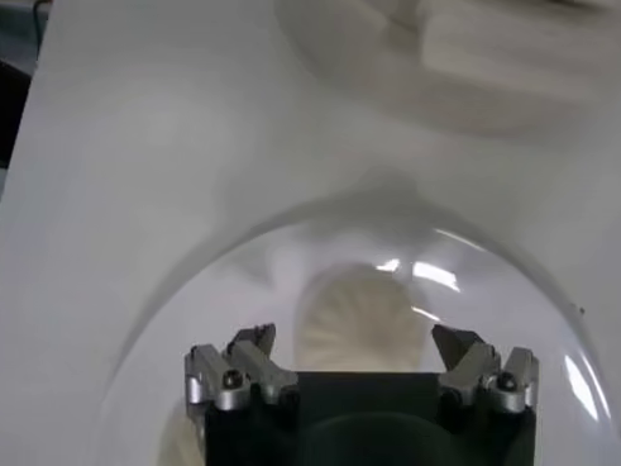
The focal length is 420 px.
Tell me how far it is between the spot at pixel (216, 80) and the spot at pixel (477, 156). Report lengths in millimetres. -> 194 millimetres
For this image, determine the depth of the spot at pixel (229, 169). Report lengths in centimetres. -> 29 centimetres
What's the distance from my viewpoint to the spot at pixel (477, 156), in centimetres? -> 29 centimetres
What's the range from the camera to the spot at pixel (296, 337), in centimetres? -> 27 centimetres
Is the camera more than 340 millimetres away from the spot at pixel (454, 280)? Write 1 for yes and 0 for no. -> 0
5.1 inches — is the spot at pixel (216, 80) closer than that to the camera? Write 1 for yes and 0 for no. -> 0
